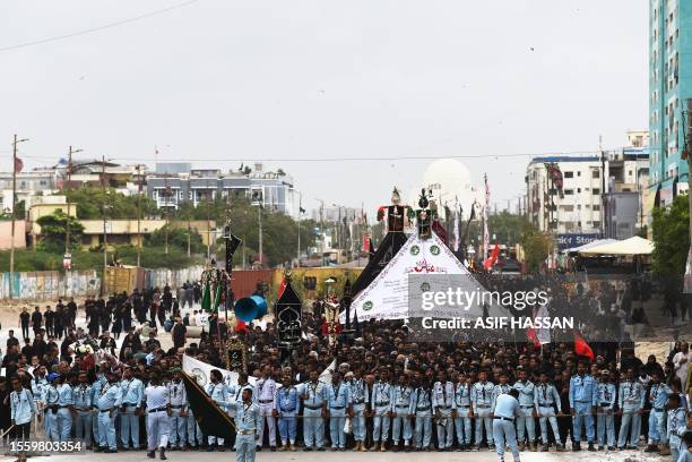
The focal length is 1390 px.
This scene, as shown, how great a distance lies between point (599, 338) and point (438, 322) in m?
3.51

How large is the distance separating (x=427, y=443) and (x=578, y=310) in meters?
5.62

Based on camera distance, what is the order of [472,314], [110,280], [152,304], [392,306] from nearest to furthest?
1. [472,314]
2. [392,306]
3. [152,304]
4. [110,280]

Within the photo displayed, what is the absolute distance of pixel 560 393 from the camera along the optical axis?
22.6 m

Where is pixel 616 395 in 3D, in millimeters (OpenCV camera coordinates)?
(4326, 2628, 22266)

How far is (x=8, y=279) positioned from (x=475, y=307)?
4360 centimetres

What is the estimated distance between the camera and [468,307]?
90.5 feet

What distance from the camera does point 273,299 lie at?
5891 centimetres

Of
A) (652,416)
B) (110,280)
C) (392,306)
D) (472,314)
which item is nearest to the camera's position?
(652,416)

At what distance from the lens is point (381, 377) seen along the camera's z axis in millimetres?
22641

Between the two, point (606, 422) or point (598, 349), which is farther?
point (598, 349)

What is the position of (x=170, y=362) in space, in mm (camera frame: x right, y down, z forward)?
(-2901, 2174, 23000)

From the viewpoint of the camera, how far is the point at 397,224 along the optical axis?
40938 millimetres

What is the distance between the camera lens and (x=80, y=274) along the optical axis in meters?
77.2

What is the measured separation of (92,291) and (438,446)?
183 ft

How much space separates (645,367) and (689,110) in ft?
26.0

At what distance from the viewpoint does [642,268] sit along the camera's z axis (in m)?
58.9

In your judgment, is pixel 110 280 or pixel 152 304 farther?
pixel 110 280

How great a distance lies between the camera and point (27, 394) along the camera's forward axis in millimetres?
20906

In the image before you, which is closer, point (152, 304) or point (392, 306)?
point (392, 306)

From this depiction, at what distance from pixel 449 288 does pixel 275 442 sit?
878 cm

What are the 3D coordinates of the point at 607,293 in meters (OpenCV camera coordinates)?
(5.88, 1.41, 31.31)

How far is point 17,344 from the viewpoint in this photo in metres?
30.5
